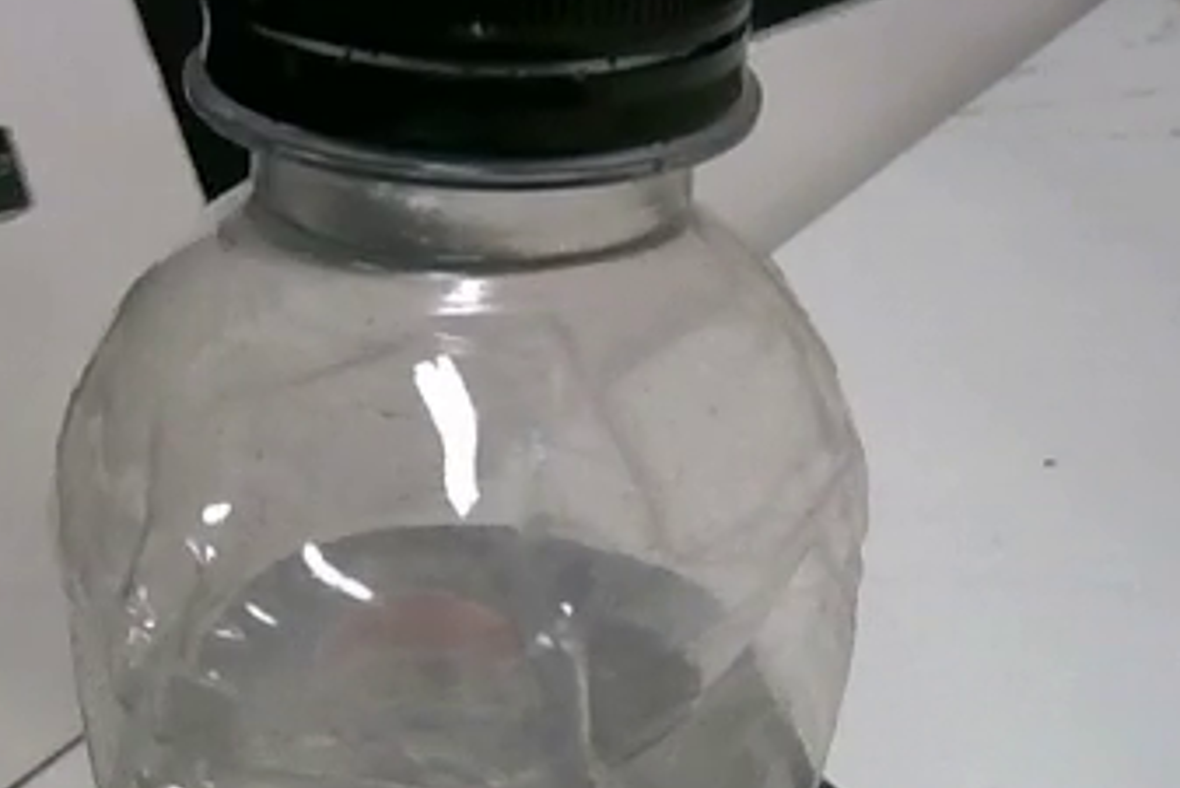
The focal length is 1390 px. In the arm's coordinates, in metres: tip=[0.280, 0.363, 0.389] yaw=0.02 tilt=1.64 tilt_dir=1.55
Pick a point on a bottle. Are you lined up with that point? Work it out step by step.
Bottle: at (467, 492)
Spot straight below the gripper: below the picture
Gap right in the picture ≈ 0.032 m
Gap up in the picture ≈ -0.036 m (measured parallel to the ground, though from here the point appears above the landing spot)
Picture right, in the arm's axes = (cos(yaw), sin(yaw)) = (cos(0.02), sin(0.02)) = (1.000, 0.020)
Picture up, in the arm's axes = (-sin(yaw), cos(yaw)) = (-0.020, 1.000)
Move = gap right · picture right + gap up · picture up = 0.032 · (1.000, 0.020) + (-0.036) · (-0.020, 1.000) = (0.033, -0.035) m
Goal = tip + move = (0.280, 0.363) + (0.033, -0.035) = (0.313, 0.328) m
Length of the move = √(0.033² + (-0.035)²) = 0.048 m
Lined up (within 0.02 m)? 0.048 ≥ 0.02, so no
